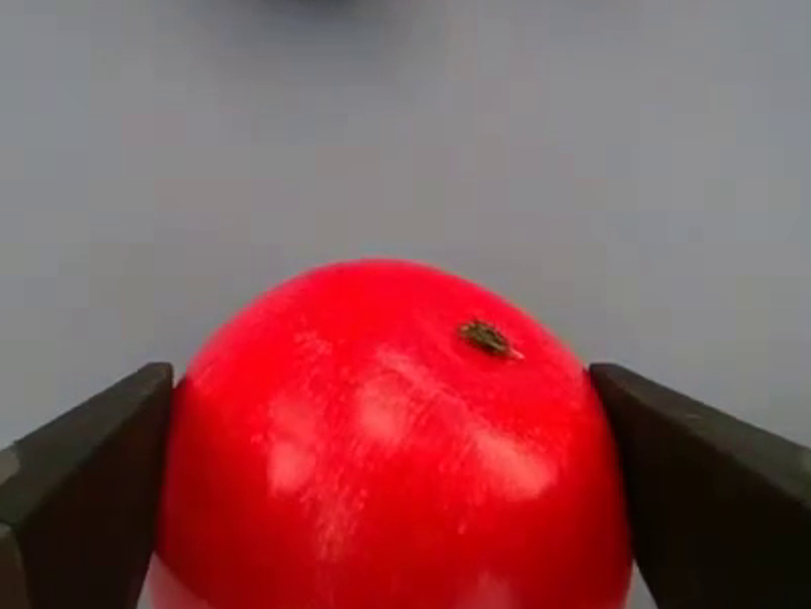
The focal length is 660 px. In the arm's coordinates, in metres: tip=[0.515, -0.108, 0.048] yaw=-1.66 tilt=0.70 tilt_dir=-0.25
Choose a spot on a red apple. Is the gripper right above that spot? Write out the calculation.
Red apple: at (387, 454)
Going straight down, the gripper lands at: (381, 404)
Gap right in the image ≈ -0.006 m
Gap up in the image ≈ -0.011 m
Image right, in the arm's axes = (cos(yaw), sin(yaw)) = (cos(-1.66), sin(-1.66)) = (-0.089, -0.996)
Image up, in the arm's axes = (-sin(yaw), cos(yaw)) = (0.996, -0.089)
Move = gap right · image right + gap up · image up = -0.006 · (-0.089, -0.996) + (-0.011) · (0.996, -0.089) = (-0.010, 0.007) m
New position = tip + move = (0.515, -0.108) + (-0.010, 0.007) = (0.505, -0.101) m
Length of the move = √((-0.010)² + 0.007²) = 0.012 m
Lined up (within 0.02 m)? 0.012 < 0.02, so yes
